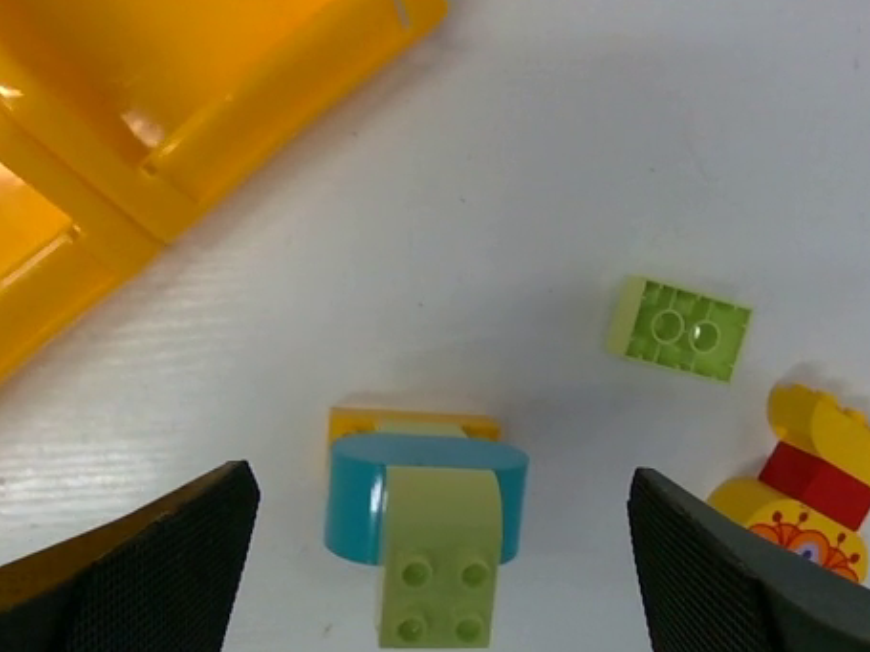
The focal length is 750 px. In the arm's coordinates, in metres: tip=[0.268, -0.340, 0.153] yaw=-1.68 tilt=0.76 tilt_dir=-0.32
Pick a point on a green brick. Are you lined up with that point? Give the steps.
Green brick: pixel (679, 327)
Going straight down, the gripper lands at: (381, 383)
Gap right in the image ≈ 0.111 m
Gap up in the image ≈ 0.023 m
Image right, in the arm's axes = (cos(yaw), sin(yaw)) = (cos(-1.68), sin(-1.68)) = (-0.109, -0.994)
Image up, in the arm's axes = (-sin(yaw), cos(yaw)) = (0.994, -0.109)
Move = gap right × image right + gap up × image up = 0.111 × (-0.109, -0.994) + 0.023 × (0.994, -0.109) = (0.011, -0.113) m
Goal = tip + move = (0.268, -0.340) + (0.011, -0.113) = (0.279, -0.453) m
Length of the move = √(0.011² + (-0.113)²) = 0.114 m
Lined up (within 0.02 m)? 0.114 ≥ 0.02, so no
